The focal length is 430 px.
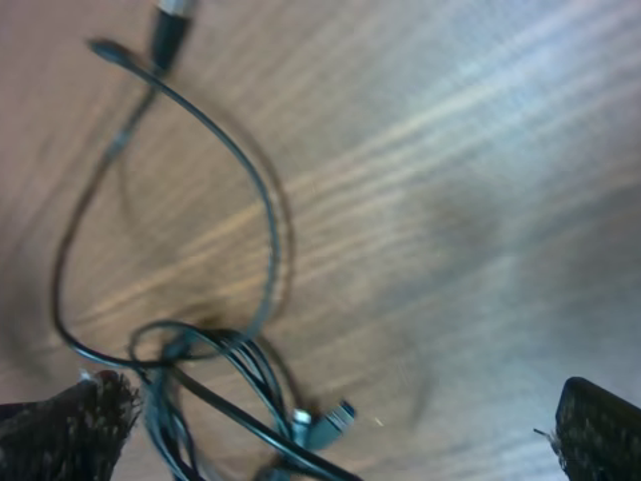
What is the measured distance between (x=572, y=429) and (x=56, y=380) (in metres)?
0.434

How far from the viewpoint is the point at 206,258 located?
0.898ft

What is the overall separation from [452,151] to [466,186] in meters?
0.017

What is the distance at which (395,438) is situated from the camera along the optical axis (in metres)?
0.238

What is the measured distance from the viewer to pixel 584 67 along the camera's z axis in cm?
15.5

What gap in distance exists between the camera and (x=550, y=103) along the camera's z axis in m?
0.163

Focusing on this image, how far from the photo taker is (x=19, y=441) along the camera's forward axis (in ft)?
0.218

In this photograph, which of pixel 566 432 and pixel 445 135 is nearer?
pixel 566 432

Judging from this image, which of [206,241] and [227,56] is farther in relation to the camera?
[206,241]

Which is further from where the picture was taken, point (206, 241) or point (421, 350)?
point (206, 241)

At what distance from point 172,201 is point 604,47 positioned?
0.236 meters

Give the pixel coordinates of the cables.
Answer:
(215, 361)

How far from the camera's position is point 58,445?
0.074m

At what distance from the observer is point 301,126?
22.0cm

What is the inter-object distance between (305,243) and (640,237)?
15.3cm

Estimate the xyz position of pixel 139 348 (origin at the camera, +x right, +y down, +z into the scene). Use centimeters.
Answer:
(-13.3, 8.0, 33.0)

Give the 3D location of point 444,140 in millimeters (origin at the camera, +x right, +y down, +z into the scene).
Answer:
(54, -44, 187)

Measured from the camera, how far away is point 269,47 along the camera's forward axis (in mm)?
218
